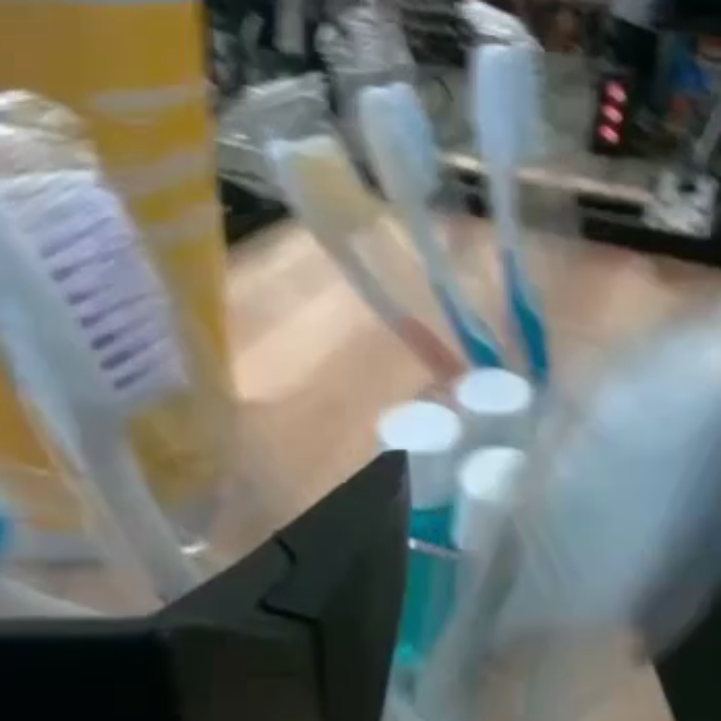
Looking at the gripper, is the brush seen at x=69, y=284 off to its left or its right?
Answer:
left
